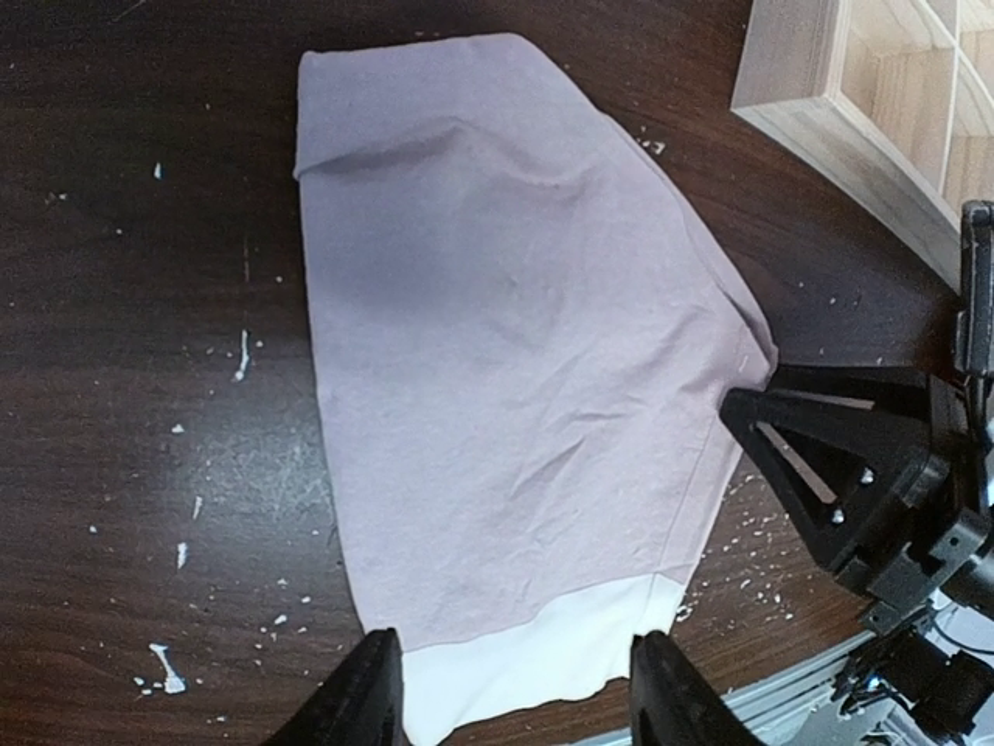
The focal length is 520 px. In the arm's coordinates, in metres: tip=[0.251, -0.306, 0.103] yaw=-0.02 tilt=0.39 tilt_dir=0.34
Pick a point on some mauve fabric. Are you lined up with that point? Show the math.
Mauve fabric: at (536, 327)
Going straight down, the gripper lands at: (424, 470)
Error right in the picture: about 0.040 m
Error up in the picture: about 0.047 m
Picture right, in the arm's axes = (cos(yaw), sin(yaw)) = (cos(-0.02), sin(-0.02)) = (1.000, -0.020)
Picture up, in the arm's axes = (-sin(yaw), cos(yaw)) = (0.020, 1.000)
Move = error right * picture right + error up * picture up = 0.040 * (1.000, -0.020) + 0.047 * (0.020, 1.000) = (0.041, 0.046) m
New position = tip + move = (0.251, -0.306) + (0.041, 0.046) = (0.292, -0.260) m
Length of the move = sqrt(0.041^2 + 0.046^2) = 0.062 m
Lined up (within 0.02 m)? 0.062 >= 0.02, so no
